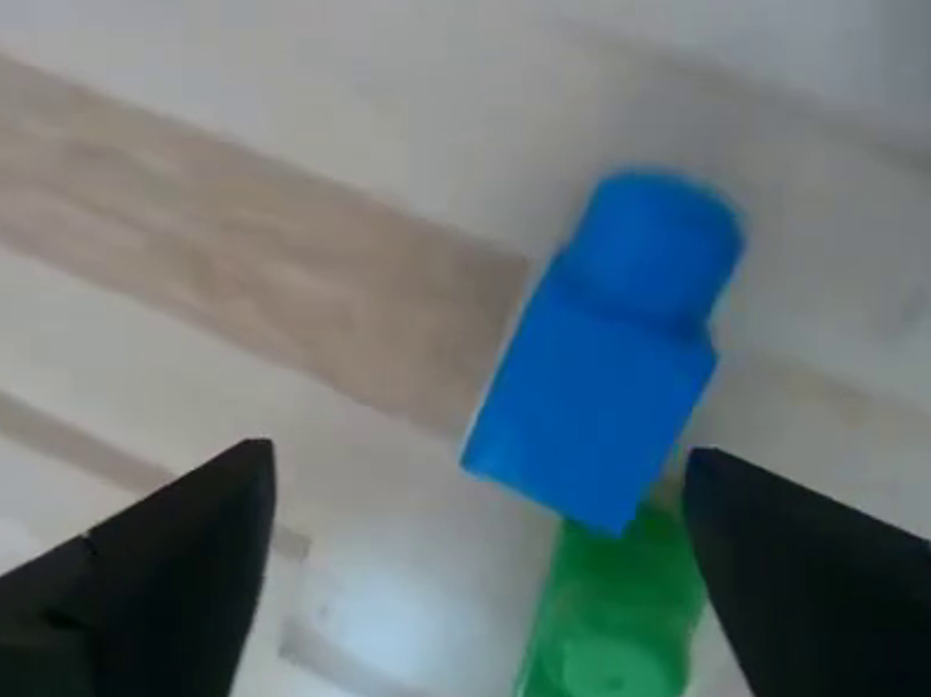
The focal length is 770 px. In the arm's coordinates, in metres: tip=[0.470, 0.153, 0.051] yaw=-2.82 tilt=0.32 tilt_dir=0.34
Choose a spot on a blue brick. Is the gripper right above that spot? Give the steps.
Blue brick: pixel (603, 365)
Where the gripper would land: (519, 398)
Offset right in the image ≈ 0.013 m
Offset up in the image ≈ 0.008 m
Image right, in the arm's axes = (cos(yaw), sin(yaw)) = (cos(-2.82), sin(-2.82)) = (-0.949, -0.316)
Image up, in the arm's axes = (-sin(yaw), cos(yaw)) = (0.316, -0.949)
Move = offset right · image right + offset up · image up = 0.013 · (-0.949, -0.316) + 0.008 · (0.316, -0.949) = (-0.010, -0.012) m
Target = tip + move = (0.470, 0.153) + (-0.010, -0.012) = (0.460, 0.141) m
Length of the move = √((-0.010)² + (-0.012)²) = 0.016 m
Lined up (within 0.02 m)? 0.016 < 0.02, so yes
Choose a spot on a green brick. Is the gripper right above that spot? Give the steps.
Green brick: pixel (601, 672)
Where the gripper would land: (519, 398)
Offset right in the image ≈ 0.019 m
Offset up in the image ≈ -0.051 m
Image right, in the arm's axes = (cos(yaw), sin(yaw)) = (cos(-2.82), sin(-2.82)) = (-0.949, -0.316)
Image up, in the arm's axes = (-sin(yaw), cos(yaw)) = (0.316, -0.949)
Move = offset right · image right + offset up · image up = 0.019 · (-0.949, -0.316) + (-0.051) · (0.316, -0.949) = (-0.034, 0.042) m
Target = tip + move = (0.470, 0.153) + (-0.034, 0.042) = (0.436, 0.195) m
Length of the move = √((-0.034)² + 0.042²) = 0.054 m
Lined up (within 0.02 m)? 0.054 ≥ 0.02, so no
